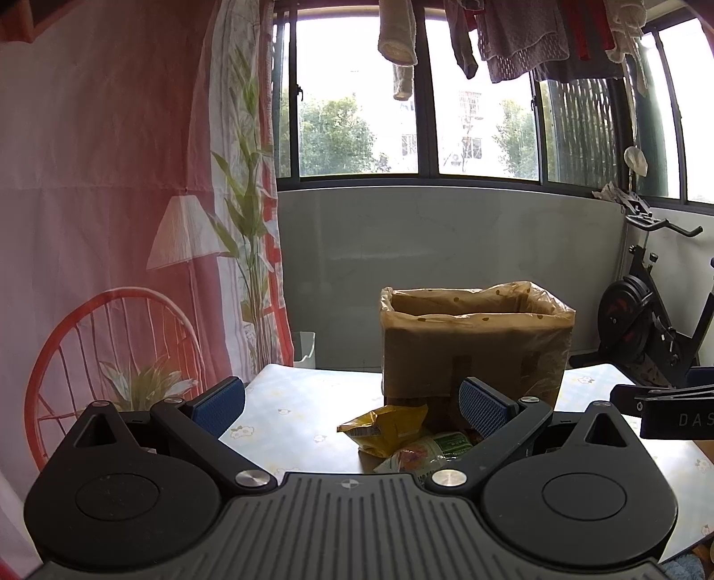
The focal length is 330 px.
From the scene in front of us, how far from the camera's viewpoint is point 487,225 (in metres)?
1.631

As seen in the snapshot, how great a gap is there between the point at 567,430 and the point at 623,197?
6.284ft

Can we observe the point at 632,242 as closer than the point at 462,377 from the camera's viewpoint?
No

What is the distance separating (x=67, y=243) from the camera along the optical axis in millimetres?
282

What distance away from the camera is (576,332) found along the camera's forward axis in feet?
5.847

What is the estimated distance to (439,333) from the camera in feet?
1.459

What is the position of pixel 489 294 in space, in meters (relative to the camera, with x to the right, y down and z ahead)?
(0.269, -0.014, 0.607)

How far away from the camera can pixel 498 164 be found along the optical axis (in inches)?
66.07

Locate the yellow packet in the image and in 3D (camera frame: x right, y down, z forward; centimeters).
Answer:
[384,426], at (4.5, 16.5, 41.8)

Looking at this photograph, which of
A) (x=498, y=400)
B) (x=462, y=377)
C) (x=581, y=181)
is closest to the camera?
(x=498, y=400)

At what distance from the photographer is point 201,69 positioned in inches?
19.90

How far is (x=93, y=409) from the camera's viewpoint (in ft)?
0.250

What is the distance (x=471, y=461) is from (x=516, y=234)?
6.057 feet

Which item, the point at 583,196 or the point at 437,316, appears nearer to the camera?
the point at 437,316

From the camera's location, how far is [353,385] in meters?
0.720

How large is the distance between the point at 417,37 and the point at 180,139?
1.720 metres

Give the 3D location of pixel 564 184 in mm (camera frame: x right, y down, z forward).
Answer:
(1305, -712, 1640)

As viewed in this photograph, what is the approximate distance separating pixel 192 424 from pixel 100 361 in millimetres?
385
